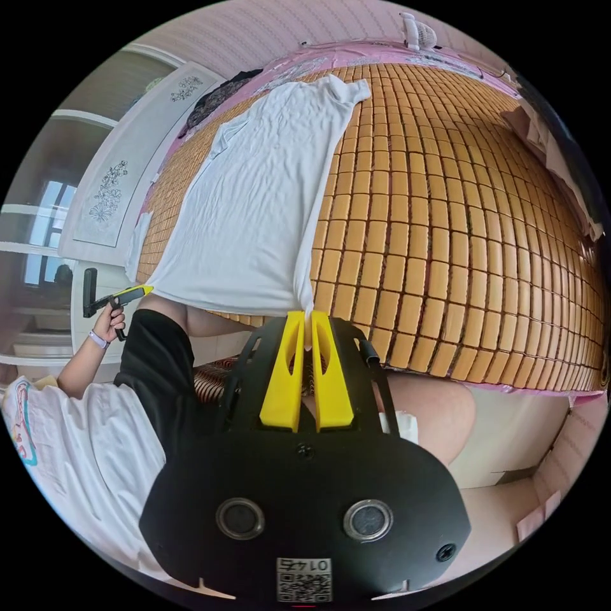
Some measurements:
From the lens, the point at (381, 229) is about 18.4 cm away.
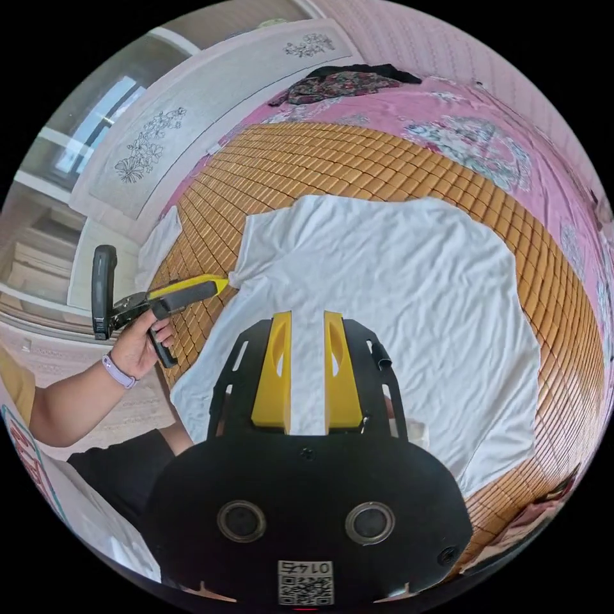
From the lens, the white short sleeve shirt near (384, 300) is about 23.0 cm away.
